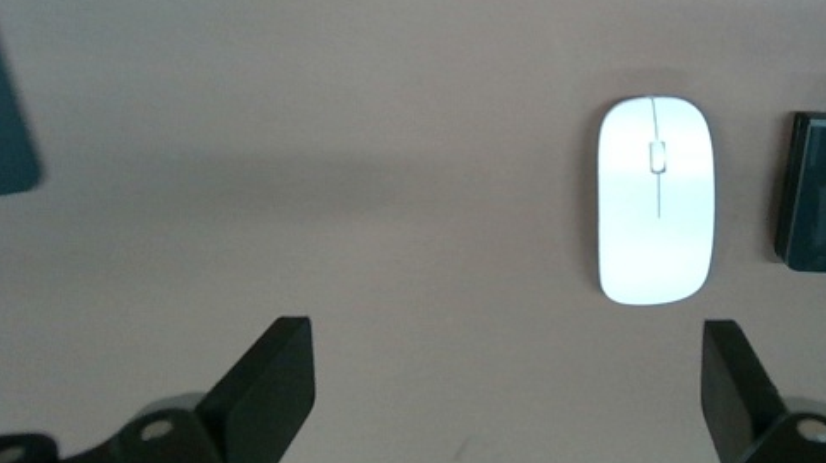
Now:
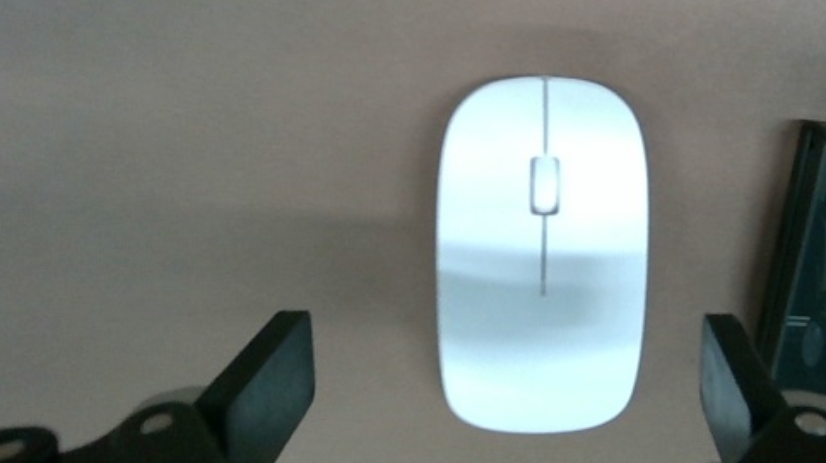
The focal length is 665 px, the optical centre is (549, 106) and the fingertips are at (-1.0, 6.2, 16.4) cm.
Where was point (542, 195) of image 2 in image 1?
[656, 162]
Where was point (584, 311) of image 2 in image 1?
[681, 225]
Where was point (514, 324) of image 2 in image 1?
[642, 234]
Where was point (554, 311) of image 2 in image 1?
[665, 225]
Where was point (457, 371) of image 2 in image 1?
[609, 263]
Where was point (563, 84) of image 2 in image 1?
[663, 99]
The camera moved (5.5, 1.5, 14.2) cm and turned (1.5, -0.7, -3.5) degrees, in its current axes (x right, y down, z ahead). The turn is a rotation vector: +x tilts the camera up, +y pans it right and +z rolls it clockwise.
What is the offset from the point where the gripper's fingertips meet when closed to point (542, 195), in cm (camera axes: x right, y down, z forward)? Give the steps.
In image 1: (656, 162)
Lens distortion: small
Corrected for the turn = (656, 162) rotated by (-1.5, 0.7, 3.5) degrees = (660, 186)
Shift in x = 660 - 542 = 118 px
Pixels from centre = 660 - 549 = 111 px
Depth = (focal length * move right - pixels from centre * move ahead) / shift = (665 * 5.5 - 111 * 14.2) / 118 = (3657.5 - 1576.2) / 118 = 2081.3 / 118 = 17.6 cm
Right of the camera = (x - centre x) * depth / focal length = (542 - 549) * 17.6 / 665 = -0.2 cm
Down from the camera = (y - centre y) * depth / focal length = (195 - 106) * 17.6 / 665 = 2.4 cm
From the fingertips = (right, down, depth) - fingertips = (-0.2, 2.4, 17.6) - (-1.0, 6.2, 16.4) = (0.8, -3.8, 1.2) cm
Would closing now pinch that exact spot? no
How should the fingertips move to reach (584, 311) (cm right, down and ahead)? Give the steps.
In image 1: (681, 225)
Lens distortion: small
Corrected for the turn = (681, 225) rotated by (-1.5, 0.7, 3.5) degrees = (682, 252)
Shift in x = 682 - 584 = 98 px
Pixels from centre = 682 - 549 = 133 px
Depth = (focal length * move right - pixels from centre * move ahead) / shift = (665 * 5.5 - 133 * 14.2) / 98 = (3657.5 - 1888.6) / 98 = 1768.9 / 98 = 18.1 cm
Right of the camera = (x - centre x) * depth / focal length = (584 - 549) * 18.1 / 665 = 1.0 cm
Down from the camera = (y - centre y) * depth / focal length = (311 - 106) * 18.1 / 665 = 5.6 cm
From the fingertips = (right, down, depth) - fingertips = (1.0, 5.6, 18.1) - (-1.0, 6.2, 16.4) = (2.0, -0.6, 1.7) cm
Would closing now pinch that exact spot? no
